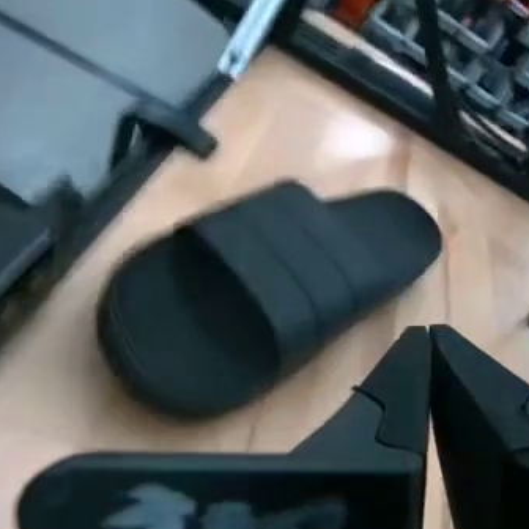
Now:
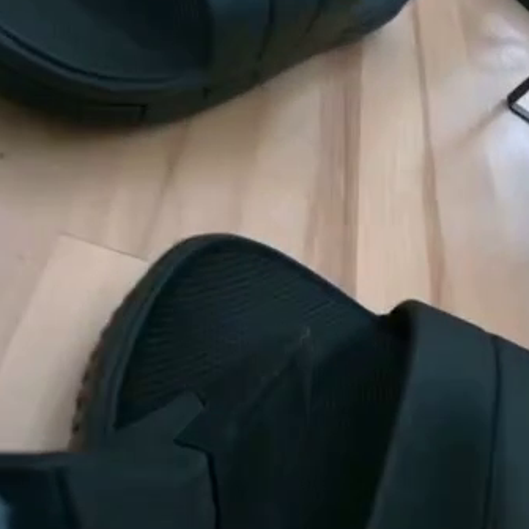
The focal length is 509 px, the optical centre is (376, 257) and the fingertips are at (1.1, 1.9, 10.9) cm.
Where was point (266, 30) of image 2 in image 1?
[317, 332]
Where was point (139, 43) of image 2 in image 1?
[237, 360]
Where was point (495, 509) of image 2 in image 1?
out of view
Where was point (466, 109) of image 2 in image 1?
[487, 334]
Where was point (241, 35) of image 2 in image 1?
[300, 346]
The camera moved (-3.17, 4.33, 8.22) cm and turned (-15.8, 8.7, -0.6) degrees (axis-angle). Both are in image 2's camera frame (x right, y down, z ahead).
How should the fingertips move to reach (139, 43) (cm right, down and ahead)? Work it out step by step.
Match in image 1: (237, 360)
Lens distortion: small
Corrected for the turn = (237, 360) rotated by (15.8, -8.7, 0.6) degrees = (152, 218)
Shift in y = 218 - 43 = 175 px
Pixels from centre = 218 - 257 = -39 px
Depth = (focal length × move down - pixels from centre × move ahead) / shift = (509 × 4.33 - (-39) × 8.22) / 175 = (2203.97 - (-320.58)) / 175 = 2524.55 / 175 = 14.4 cm
Right of the camera = (x - centre x) × depth / focal length = (139 - 376) × 14.4 / 509 = -6.7 cm
Down from the camera = (y - centre y) × depth / focal length = (43 - 257) × 14.4 / 509 = -6.1 cm
From the fingertips = (right, down, depth) - fingertips = (-6.7, -6.1, 14.4) - (1.1, 1.9, 10.9) = (-7.8, -8.0, 3.5) cm
Would the fingertips close on that exact spot? no
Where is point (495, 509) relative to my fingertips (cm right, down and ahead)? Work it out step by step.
Match in image 1: out of view, so can't triangulate
Estimated depth ≈ 12.6 cm
Right of the camera = (x - centre x) × depth / focal length = (495 - 376) × 12.6 / 509 = 2.9 cm
Down from the camera = (y - centre y) × depth / focal length = (509 - 257) × 12.6 / 509 = 6.2 cm
From the fingertips = (right, down, depth) - fingertips = (2.9, 6.2, 12.6) - (1.1, 1.9, 10.9) = (1.8, 4.3, 1.7) cm
Would the fingertips close on that exact spot? no
